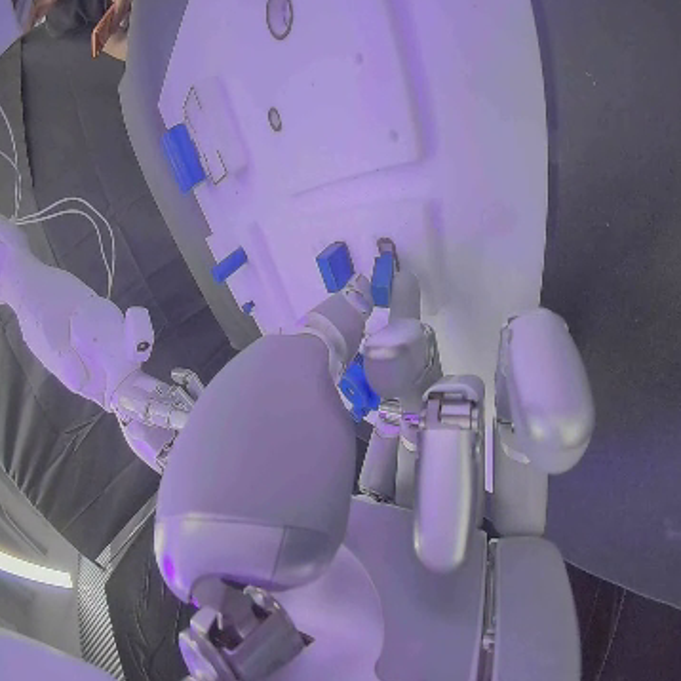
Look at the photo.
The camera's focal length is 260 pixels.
(1) Distance of the white board seen at column 385, row 124 relative to the blue bar seen at column 231, row 267 (cm)? Format: JSON
Solution: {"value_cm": 20.3}
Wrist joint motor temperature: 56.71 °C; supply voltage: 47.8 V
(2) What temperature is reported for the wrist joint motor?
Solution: The wrist joint motor temperature is reported as 56.71 °C.
(3) Distance between the block seen at column 333, row 267 and the point at column 466, row 124 please
[cm] Format: JSON
Solution: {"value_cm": 9.4}
(4) As seen in the photo, which lies farther from the camera: the block seen at column 333, row 267 or the white board seen at column 385, row 124? Format: JSON
Solution: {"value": "block"}
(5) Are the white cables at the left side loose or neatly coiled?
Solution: The white cables are hanging loose.
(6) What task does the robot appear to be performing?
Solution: Handling small parts on a panel
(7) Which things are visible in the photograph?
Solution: Robotic arms and fingers, a large pale panel, several blue pieces, white cables and dark fabric are visible.
